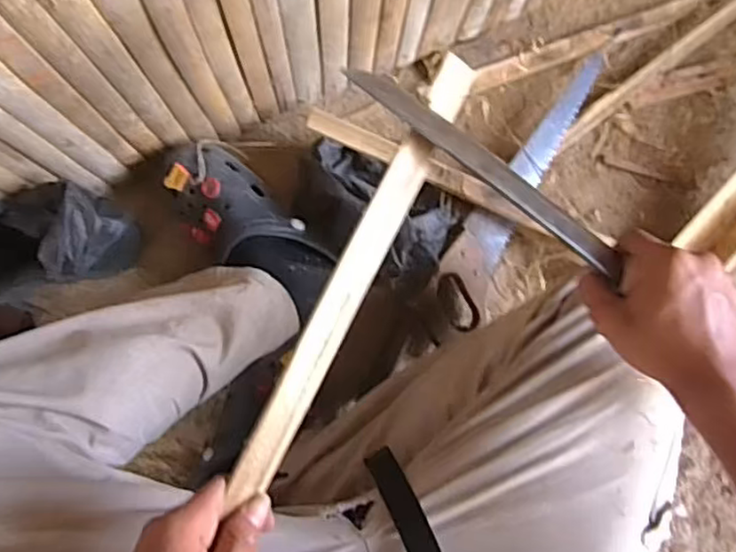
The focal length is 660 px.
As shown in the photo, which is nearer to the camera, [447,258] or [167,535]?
[167,535]

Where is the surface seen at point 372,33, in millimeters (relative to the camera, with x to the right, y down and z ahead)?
(5, -255, 697)

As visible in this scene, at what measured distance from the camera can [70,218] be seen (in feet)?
2.103

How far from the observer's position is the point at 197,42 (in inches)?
22.48

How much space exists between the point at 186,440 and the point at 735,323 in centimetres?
58.4

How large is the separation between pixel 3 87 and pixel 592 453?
54.7 cm

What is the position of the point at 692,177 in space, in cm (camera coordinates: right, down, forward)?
(40.3, -12.2, 82.9)

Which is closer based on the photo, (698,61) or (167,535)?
(167,535)

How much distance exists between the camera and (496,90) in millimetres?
830

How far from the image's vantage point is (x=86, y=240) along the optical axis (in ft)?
2.173

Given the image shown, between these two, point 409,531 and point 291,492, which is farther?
point 291,492

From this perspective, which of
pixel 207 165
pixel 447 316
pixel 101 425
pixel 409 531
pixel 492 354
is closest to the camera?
pixel 409 531

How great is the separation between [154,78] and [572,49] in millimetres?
527

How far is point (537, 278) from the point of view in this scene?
0.806 meters

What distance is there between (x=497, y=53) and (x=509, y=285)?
11.45 inches

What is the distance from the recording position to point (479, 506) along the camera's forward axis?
0.504m

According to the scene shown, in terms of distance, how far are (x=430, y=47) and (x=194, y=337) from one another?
449 mm

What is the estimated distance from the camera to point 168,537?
36.9cm

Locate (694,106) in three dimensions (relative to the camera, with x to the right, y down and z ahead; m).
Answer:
(0.411, -0.213, 0.841)

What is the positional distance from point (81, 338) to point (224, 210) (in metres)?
0.198

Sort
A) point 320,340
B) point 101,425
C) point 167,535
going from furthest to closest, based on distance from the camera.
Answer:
point 101,425, point 320,340, point 167,535

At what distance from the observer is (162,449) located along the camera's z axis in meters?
0.760

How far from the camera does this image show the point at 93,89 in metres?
0.577
